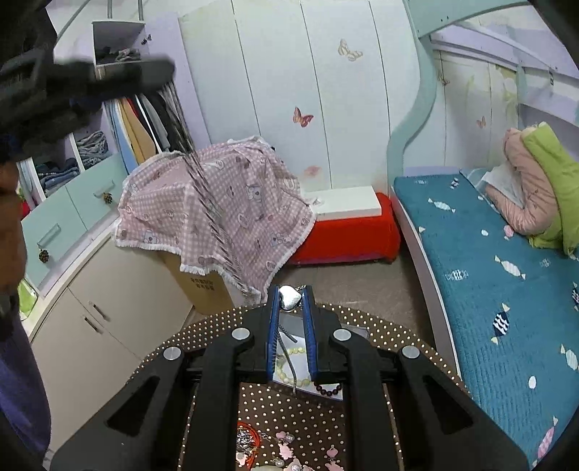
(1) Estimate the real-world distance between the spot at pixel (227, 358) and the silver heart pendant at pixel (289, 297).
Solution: around 64 millimetres
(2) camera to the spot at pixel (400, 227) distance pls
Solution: around 1228 millimetres
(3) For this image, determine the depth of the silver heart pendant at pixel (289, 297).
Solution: around 126 millimetres
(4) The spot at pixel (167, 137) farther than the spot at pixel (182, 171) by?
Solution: around 206 millimetres
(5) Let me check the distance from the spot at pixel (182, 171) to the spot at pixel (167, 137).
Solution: around 436 millimetres
